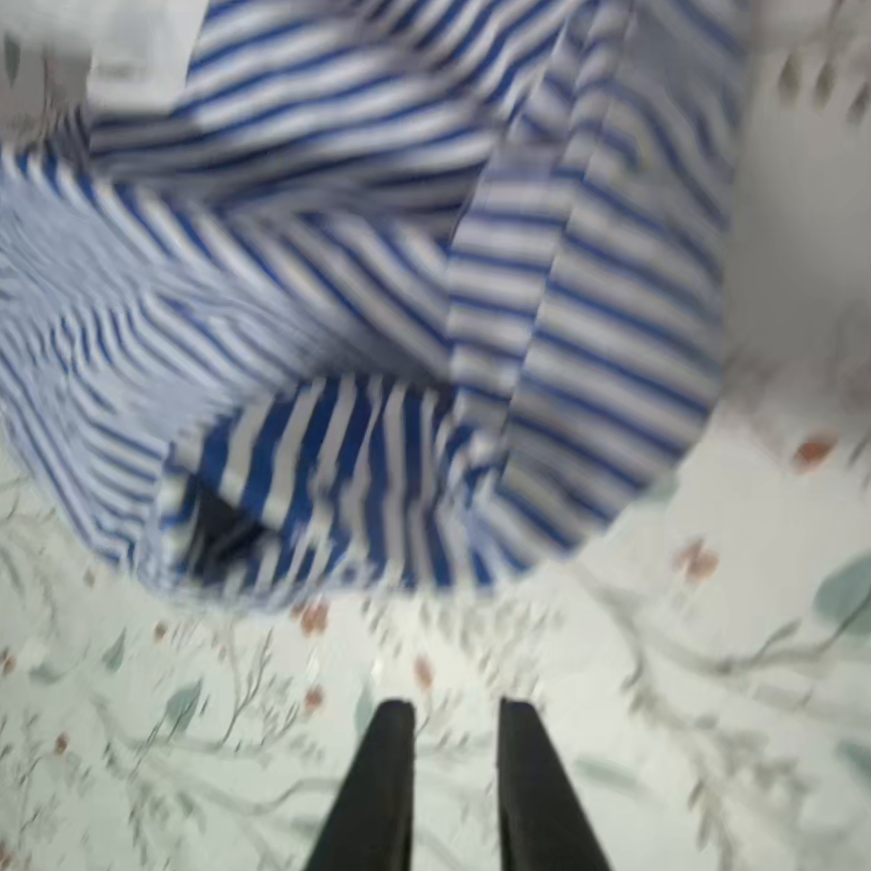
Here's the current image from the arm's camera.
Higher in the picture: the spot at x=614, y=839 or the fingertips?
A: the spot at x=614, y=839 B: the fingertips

B: the fingertips

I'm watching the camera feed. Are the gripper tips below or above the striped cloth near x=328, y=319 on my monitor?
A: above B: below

B: below

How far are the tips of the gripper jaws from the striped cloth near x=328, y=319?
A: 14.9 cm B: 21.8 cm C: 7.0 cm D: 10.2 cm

D: 10.2 cm

